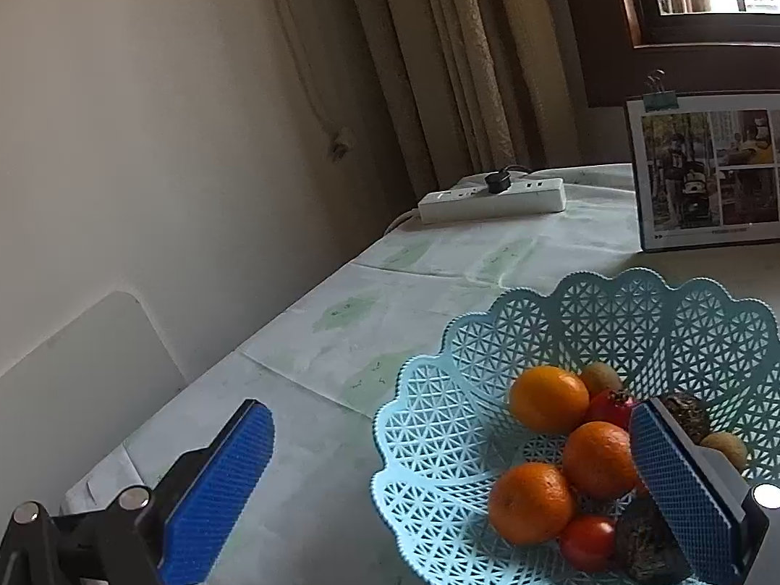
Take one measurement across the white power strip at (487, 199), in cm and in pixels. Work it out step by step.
Real size ≈ 18.7 cm
Edges: (418, 206), (563, 193)
Size in pixels = √((563 - 418)² + (206 - 193)²) = 146 px
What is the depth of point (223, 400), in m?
0.337
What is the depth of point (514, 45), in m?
0.729
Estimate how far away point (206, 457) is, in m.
0.078
